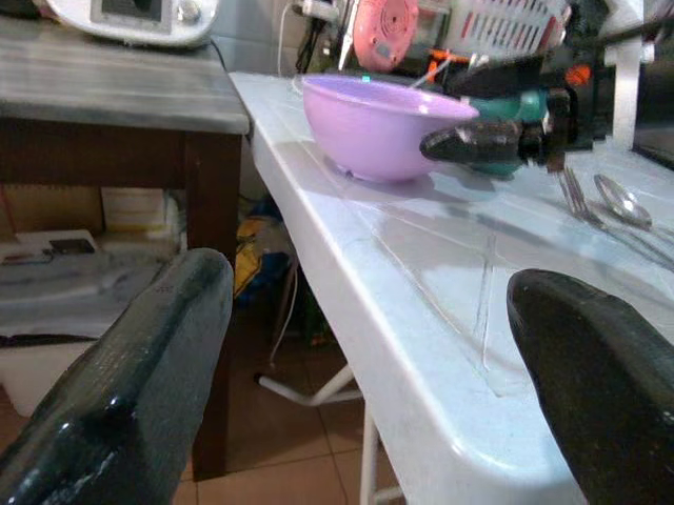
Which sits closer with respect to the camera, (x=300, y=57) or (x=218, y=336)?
(x=218, y=336)

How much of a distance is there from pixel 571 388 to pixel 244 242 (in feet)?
2.707

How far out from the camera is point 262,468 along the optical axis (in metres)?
0.862

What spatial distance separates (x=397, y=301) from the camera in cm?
20.5

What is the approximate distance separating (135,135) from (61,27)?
1.822 ft

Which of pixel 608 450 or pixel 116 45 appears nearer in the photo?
pixel 608 450

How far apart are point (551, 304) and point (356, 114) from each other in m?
0.236

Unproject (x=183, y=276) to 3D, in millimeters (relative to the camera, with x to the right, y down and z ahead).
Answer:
(-30, 5, 82)

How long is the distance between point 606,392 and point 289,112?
51.0 centimetres

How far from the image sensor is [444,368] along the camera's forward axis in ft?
0.554

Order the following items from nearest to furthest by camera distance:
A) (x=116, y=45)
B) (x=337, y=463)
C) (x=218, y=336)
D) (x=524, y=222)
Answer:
(x=218, y=336)
(x=524, y=222)
(x=116, y=45)
(x=337, y=463)

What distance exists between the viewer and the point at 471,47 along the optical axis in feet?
2.821

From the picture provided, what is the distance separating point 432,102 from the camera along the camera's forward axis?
39.5cm

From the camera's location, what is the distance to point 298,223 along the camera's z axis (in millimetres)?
305

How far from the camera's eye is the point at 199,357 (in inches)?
3.13

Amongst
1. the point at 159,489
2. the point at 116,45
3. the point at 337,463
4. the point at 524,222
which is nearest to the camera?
the point at 159,489

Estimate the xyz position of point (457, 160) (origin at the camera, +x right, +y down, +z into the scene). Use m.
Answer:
(0.075, -0.059, 0.274)

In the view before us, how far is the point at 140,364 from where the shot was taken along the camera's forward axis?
0.060 m

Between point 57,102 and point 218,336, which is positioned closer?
point 218,336

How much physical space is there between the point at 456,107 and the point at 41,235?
89.1 centimetres

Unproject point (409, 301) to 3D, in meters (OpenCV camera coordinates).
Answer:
(0.033, 0.024, 0.207)

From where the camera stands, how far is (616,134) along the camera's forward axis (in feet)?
0.729
